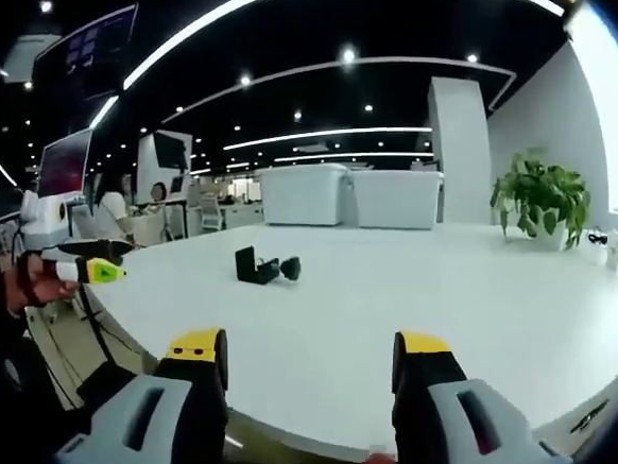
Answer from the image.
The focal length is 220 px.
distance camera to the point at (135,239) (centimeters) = 158.4
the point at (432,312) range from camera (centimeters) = 22.6
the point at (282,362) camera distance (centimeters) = 16.5
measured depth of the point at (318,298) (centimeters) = 29.1
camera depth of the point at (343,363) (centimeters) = 16.2
